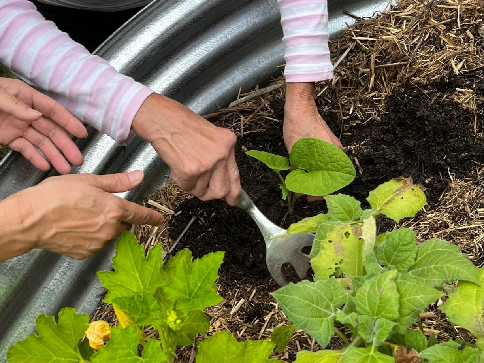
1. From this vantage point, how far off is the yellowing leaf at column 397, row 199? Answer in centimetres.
89.0 cm
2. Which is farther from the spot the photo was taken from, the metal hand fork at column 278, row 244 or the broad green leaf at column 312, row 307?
the metal hand fork
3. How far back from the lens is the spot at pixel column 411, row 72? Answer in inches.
45.0 in
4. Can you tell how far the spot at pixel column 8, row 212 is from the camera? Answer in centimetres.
95.7 cm
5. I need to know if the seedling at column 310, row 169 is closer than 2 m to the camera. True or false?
true
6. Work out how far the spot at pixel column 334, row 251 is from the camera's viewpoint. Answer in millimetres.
839 mm
